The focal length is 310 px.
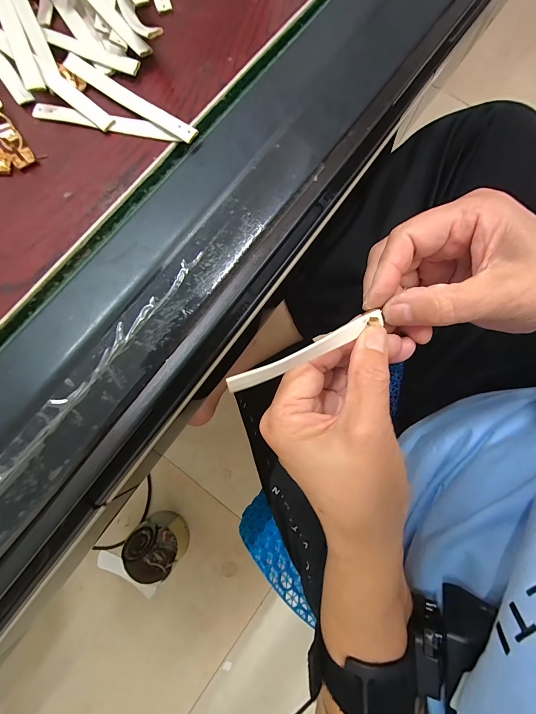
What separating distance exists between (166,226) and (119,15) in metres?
0.139

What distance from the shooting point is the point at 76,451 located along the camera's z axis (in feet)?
0.527

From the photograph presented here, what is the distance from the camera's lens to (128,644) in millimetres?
772

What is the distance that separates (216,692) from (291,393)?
101.0cm

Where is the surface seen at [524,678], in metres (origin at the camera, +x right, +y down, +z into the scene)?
(0.102, 0.128, 0.125)

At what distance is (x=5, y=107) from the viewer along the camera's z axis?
18.7 cm

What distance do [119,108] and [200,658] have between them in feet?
3.485

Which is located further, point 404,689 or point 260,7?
point 260,7

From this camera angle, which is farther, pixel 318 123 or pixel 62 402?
pixel 318 123

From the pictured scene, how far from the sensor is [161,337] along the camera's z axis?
17.2 cm

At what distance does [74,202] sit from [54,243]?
2.8 cm

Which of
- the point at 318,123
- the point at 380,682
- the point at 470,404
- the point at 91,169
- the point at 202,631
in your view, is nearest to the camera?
the point at 380,682

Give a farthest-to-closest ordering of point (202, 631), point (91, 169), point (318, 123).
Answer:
point (202, 631) > point (318, 123) > point (91, 169)

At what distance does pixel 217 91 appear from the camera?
196mm

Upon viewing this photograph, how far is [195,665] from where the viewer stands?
2.517ft

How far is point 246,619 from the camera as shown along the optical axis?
79.1 centimetres

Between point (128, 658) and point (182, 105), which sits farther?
point (128, 658)

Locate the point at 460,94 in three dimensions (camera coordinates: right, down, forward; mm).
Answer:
(719, -979, 1173)

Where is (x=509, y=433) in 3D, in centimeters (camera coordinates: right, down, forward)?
(18.6, 5.9, 24.1)

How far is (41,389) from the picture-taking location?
0.159 metres

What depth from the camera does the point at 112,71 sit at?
0.634ft

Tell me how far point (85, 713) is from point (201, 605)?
364 mm

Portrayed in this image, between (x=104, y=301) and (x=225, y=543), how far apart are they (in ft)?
2.760
